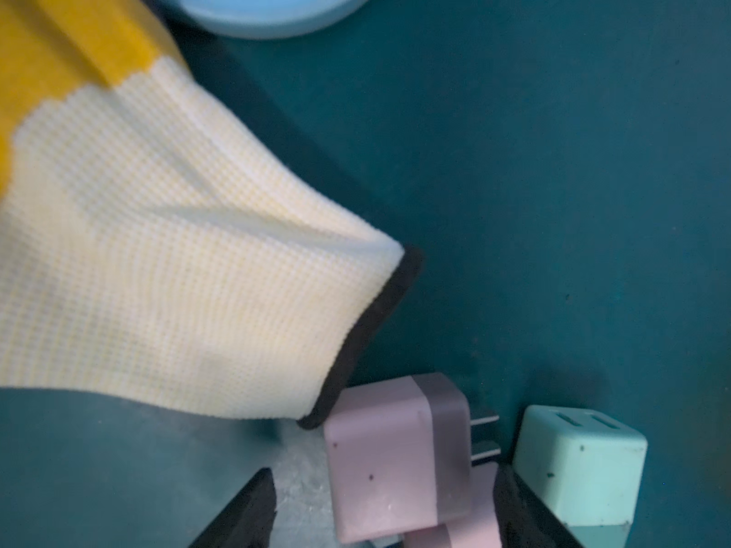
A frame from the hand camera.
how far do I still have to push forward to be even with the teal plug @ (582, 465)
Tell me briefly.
Still 0.9 centimetres.

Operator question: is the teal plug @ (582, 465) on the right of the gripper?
yes

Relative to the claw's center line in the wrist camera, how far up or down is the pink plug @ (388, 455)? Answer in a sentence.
Move 0.6 centimetres up.

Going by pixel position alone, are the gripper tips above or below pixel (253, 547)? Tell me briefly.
The gripper tips appear above pixel (253, 547) in the image.

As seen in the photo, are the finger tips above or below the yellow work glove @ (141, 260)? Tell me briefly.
In the photo, the finger tips are below the yellow work glove @ (141, 260).

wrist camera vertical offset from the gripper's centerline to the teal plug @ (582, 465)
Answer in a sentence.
That's 1.4 centimetres down, gripper frame.

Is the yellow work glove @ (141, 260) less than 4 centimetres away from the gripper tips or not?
no

